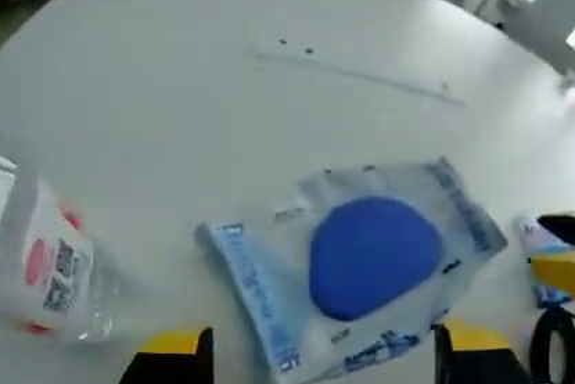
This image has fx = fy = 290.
A box must be placed so both the pale blue plastic package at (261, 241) and the blue disc are to its right in the image. Which one should it sit just beside, the blue disc or the pale blue plastic package?
(A) the pale blue plastic package (B) the blue disc
(A)
Seen from the camera, does reaching the pale blue plastic package from its left put the hand between the blue disc and the pale blue plastic package?
(A) no (B) yes
(A)
